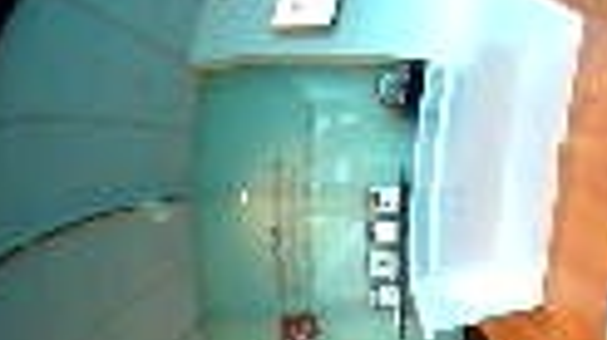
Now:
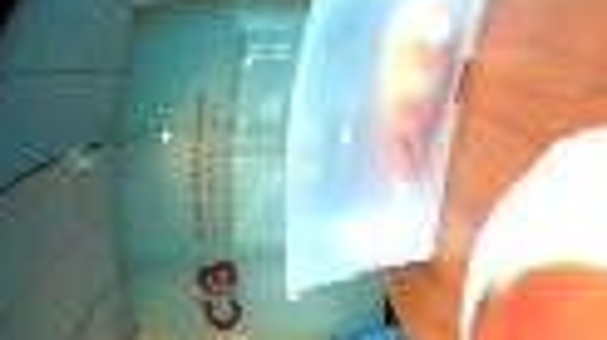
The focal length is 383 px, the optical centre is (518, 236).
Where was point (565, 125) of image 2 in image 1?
out of view
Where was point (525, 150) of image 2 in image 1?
out of view
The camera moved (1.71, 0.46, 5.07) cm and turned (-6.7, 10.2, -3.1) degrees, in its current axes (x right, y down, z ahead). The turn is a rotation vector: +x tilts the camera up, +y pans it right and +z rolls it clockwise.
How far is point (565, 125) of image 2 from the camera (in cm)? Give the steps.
Match in image 1: out of view, so can't triangulate
Depth ≈ 16.2 cm
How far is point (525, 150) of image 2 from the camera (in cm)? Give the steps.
Match in image 1: out of view, so can't triangulate
Depth ≈ 18.5 cm
